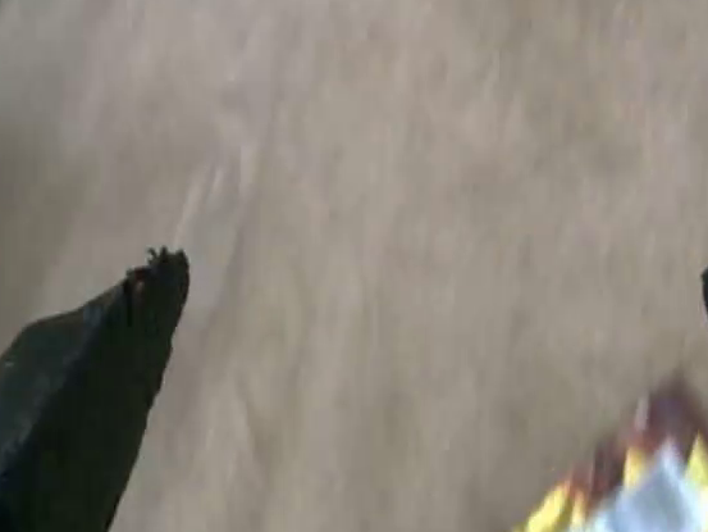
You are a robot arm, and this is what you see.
point (x=4, y=309) camera depth ... 40.7 cm
distance from point (x=19, y=94) to point (x=4, y=309) ... 16.0 cm
measured depth of point (x=19, y=94) ... 50.4 cm
depth to point (x=662, y=374) ... 25.2 cm
